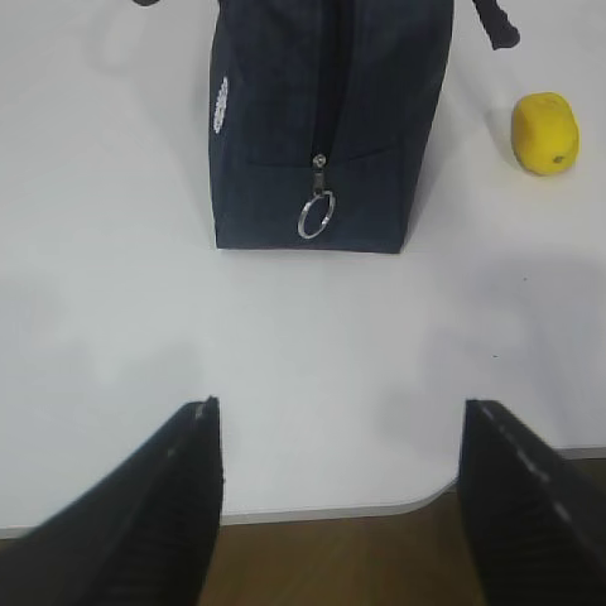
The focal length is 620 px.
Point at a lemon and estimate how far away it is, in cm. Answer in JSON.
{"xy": [544, 123], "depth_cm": 46.8}
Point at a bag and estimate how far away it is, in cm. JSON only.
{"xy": [325, 87], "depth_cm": 31.1}
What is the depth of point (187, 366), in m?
0.376
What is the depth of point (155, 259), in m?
0.420
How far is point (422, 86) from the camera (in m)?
0.341
